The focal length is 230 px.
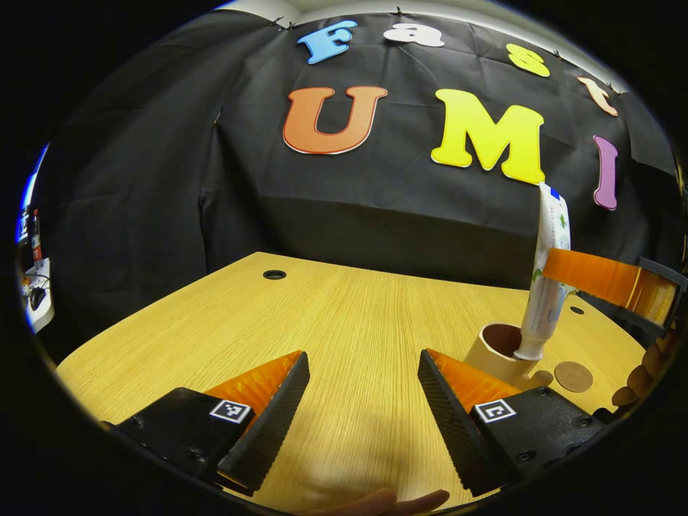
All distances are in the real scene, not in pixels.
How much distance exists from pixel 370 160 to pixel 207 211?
0.512 metres

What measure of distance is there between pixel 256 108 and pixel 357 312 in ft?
2.269

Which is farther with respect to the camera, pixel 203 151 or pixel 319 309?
pixel 203 151

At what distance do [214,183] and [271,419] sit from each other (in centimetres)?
72.0

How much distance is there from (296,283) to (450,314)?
11.82 inches

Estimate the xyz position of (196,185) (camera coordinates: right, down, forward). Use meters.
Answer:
(-0.457, -0.252, 0.564)

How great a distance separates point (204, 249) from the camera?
659 millimetres

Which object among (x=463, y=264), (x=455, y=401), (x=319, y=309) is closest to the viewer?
(x=455, y=401)

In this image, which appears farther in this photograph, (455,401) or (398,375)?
(398,375)

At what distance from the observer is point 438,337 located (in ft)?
0.960

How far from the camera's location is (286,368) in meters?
0.120

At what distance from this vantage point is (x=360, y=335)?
0.292m

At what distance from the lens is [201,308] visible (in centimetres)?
30.7

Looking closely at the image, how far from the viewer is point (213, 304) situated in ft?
1.070

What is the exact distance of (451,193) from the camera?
483mm

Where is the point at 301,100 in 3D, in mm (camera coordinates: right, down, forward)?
(-141, -522, 514)

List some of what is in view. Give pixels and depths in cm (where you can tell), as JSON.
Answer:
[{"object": "coaster", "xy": [573, 376]}, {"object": "cup", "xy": [496, 347]}, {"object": "bench", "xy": [341, 323], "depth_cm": 31.6}]

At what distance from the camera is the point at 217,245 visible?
663 millimetres
